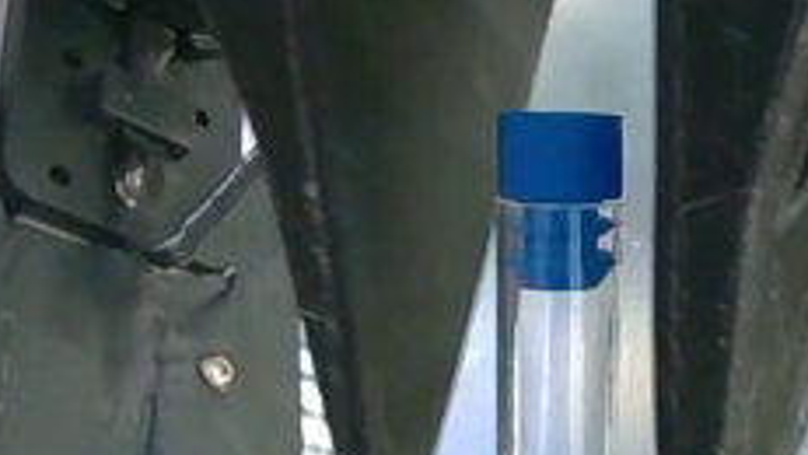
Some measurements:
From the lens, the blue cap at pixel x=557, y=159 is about 13 centimetres away.
